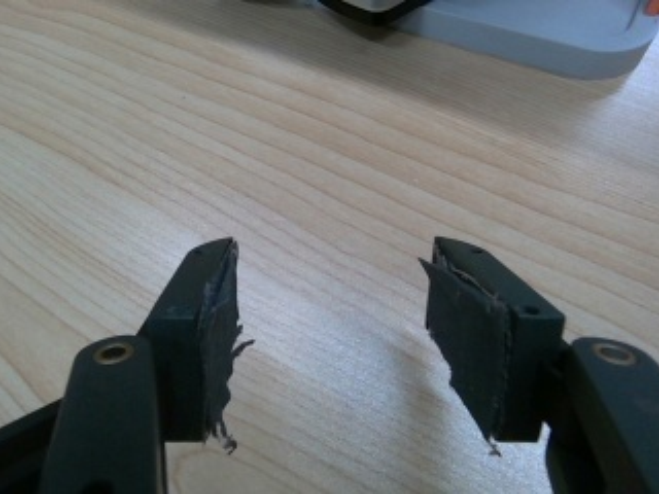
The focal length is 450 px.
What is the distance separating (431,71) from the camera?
0.188 meters

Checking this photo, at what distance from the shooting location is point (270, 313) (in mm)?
135

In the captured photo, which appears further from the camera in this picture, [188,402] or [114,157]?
[114,157]

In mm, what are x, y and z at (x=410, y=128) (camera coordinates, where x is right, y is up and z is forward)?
(30, 45, 172)

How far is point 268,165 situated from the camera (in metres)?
0.165

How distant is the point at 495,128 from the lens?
170 millimetres

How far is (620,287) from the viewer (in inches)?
5.39

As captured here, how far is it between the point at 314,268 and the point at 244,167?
0.051 metres

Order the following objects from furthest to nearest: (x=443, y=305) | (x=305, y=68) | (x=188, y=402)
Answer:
(x=305, y=68)
(x=443, y=305)
(x=188, y=402)

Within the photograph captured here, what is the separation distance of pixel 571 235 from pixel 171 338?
128 mm

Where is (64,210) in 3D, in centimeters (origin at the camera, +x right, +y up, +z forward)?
(-9.7, 1.3, 15.7)

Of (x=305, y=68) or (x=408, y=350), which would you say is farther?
(x=305, y=68)

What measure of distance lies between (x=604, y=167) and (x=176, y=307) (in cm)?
15.2

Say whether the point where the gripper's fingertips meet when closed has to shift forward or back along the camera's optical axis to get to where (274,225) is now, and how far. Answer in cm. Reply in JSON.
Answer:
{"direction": "forward", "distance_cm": 3.9}

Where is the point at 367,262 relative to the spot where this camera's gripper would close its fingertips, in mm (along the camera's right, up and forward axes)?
(12, 1, 31)

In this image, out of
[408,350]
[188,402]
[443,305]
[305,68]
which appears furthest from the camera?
[305,68]

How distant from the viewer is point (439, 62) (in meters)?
0.190

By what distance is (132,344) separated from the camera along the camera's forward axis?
0.217 feet

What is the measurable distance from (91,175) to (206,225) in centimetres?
5.4

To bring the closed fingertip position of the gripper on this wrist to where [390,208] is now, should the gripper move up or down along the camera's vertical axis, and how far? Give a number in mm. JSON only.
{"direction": "up", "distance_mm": 19}

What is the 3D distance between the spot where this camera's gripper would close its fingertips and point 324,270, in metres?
0.030

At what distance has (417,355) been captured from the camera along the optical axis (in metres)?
0.128

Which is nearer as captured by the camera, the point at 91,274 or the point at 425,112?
the point at 91,274

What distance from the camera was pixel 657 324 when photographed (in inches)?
5.15

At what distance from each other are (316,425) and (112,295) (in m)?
0.076

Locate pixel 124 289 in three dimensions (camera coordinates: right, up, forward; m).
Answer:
(-0.067, -0.014, 0.140)

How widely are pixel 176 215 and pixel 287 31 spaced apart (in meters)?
0.108
